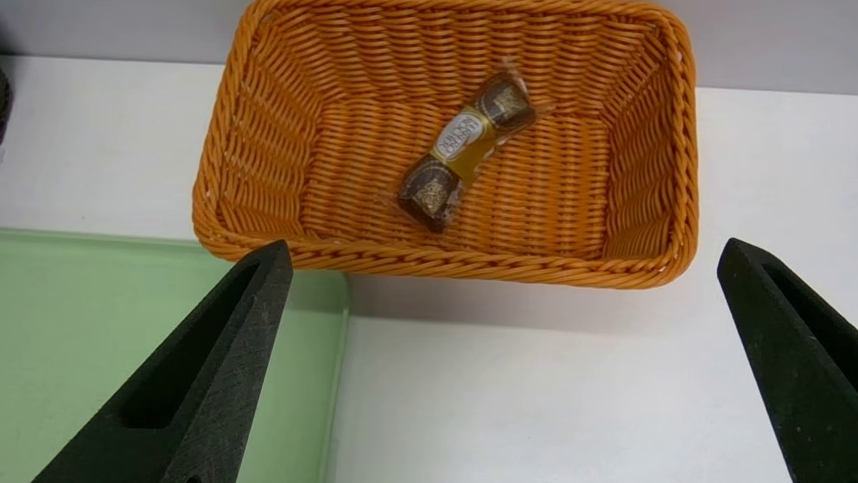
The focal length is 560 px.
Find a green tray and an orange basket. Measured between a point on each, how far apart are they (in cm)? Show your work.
Green tray: at (25, 305), depth: about 41.0 cm
Orange basket: at (359, 63), depth: about 41.3 cm
Gap across the image: about 30.5 cm
Depth gap = 41.3 - 41.0 = 0.3 cm
Total distance = sqrt(gap across the image^2 + depth gap^2) = sqrt(30.5^2 + 0.3^2) = 30.5 cm
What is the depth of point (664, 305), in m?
0.39
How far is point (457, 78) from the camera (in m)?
0.41
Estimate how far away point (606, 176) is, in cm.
40.7
